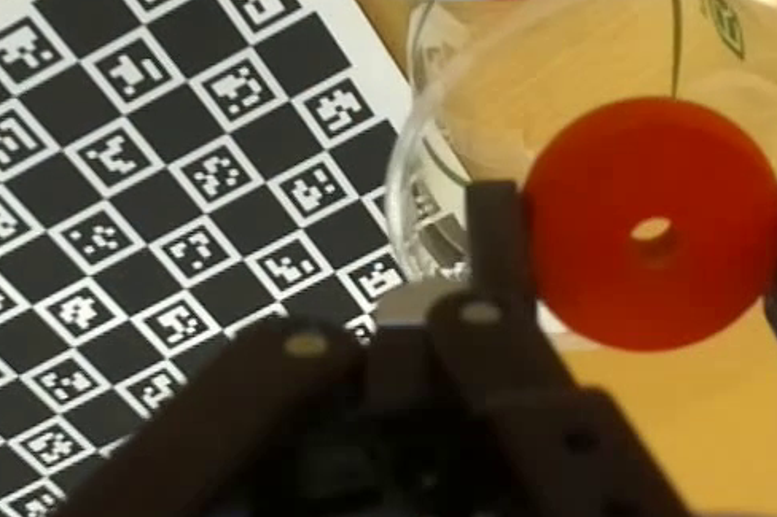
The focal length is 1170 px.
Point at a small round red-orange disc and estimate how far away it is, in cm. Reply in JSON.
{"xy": [650, 180], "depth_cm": 16.1}
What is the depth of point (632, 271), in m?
0.16
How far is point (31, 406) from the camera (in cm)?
36.3
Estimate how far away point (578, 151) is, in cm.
16.0
